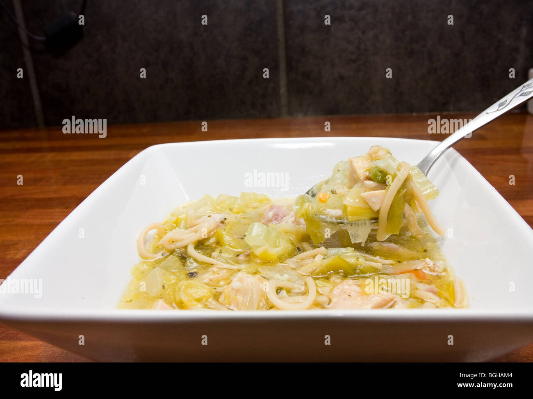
(1) For this image, determine the depth of the soup.
Solution: It's roughly 31.9 cm from the lens.
(2) Tell me the distance from the viewpoint to the curled spaghetti noodle seen at (291, 299).
Solution: It's 27.6 cm away.
(3) Measure the soup seen at (303, 247) to the curled spaghetti noodle seen at (291, 299), straight line.
Solution: Somewhere around 4.7 cm.
(4) Could you estimate how far the point at (391, 260) is from the camera?
Solution: The point at (391, 260) sits about 30.7 cm away.
